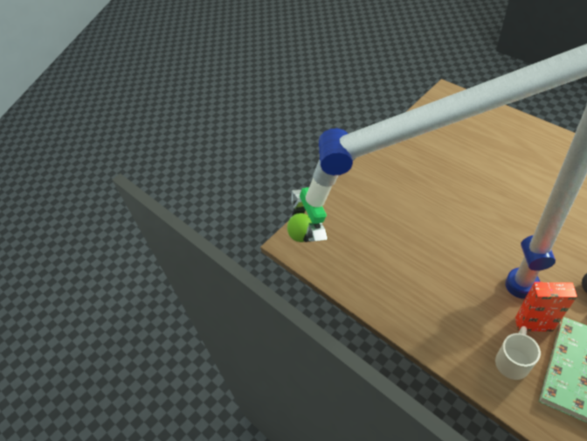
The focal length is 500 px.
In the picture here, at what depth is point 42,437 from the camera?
6.949 feet

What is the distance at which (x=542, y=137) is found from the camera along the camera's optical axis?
163.2 centimetres

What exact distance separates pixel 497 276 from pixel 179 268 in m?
0.834

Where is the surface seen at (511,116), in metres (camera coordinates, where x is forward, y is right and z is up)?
(1.705, 0.735, 0.349)

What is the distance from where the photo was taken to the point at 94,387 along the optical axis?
7.332 ft

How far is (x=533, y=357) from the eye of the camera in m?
1.157

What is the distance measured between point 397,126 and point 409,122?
2.1cm

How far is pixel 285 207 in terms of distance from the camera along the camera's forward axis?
276.6cm

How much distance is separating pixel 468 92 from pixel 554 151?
92.7 cm

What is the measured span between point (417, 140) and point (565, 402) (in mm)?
897

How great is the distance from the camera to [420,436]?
26.11 inches

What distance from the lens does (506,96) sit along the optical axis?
0.810 meters

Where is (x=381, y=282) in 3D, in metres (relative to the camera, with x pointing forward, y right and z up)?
(1.362, 0.238, -0.167)

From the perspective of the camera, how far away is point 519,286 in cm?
127.6

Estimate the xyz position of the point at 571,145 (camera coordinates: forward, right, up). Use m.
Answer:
(0.925, 0.509, 0.137)

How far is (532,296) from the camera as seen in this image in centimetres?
113.9

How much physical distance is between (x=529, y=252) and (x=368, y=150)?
53.7cm
